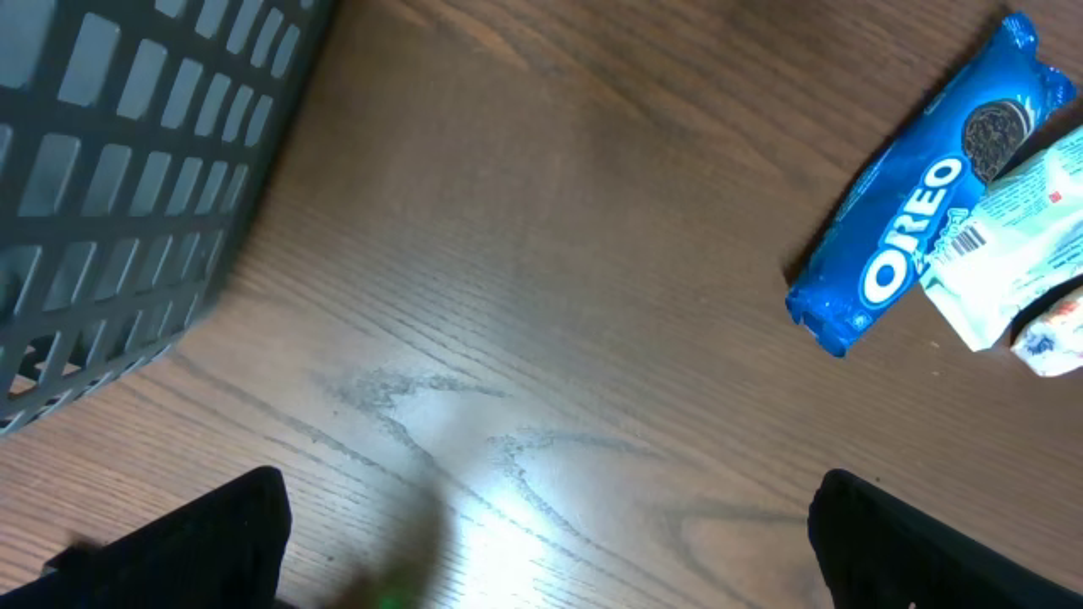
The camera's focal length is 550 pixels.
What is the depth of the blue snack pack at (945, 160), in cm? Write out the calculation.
True span ≈ 17.8 cm
Edges: (804, 323), (1034, 59)
Span in pixels = √((1034 - 804)² + (323 - 59)²) = 350 px
Depth = focal length · true span / span in pixels = 550 · 17.8 / 350 = 28.0 cm
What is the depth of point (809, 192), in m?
0.323
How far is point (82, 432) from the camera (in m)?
0.351
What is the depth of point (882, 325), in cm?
33.2
